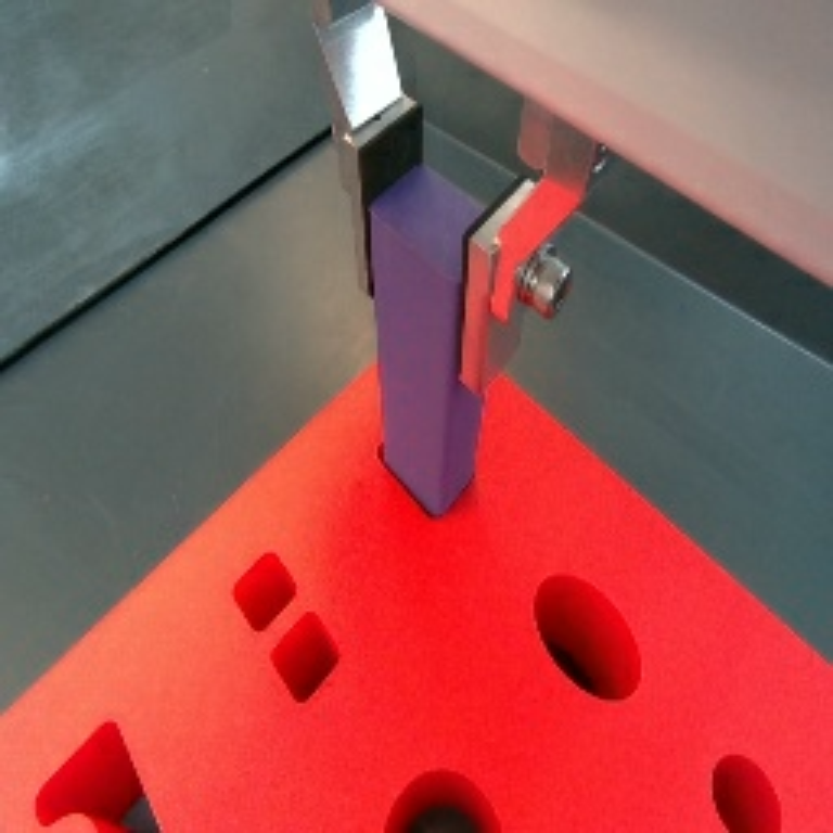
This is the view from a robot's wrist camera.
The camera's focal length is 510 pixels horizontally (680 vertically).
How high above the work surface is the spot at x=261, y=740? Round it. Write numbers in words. five centimetres
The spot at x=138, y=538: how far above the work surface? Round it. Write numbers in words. zero centimetres
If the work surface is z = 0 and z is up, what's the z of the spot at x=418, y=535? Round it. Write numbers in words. five centimetres
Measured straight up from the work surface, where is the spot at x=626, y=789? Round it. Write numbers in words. five centimetres
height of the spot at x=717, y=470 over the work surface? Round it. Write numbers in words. zero centimetres
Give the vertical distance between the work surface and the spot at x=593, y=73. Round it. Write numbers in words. eighteen centimetres
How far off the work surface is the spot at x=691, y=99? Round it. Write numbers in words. eighteen centimetres
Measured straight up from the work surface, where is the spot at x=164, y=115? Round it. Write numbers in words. four centimetres
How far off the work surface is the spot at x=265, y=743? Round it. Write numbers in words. five centimetres
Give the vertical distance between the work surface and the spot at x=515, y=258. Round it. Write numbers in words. fifteen centimetres
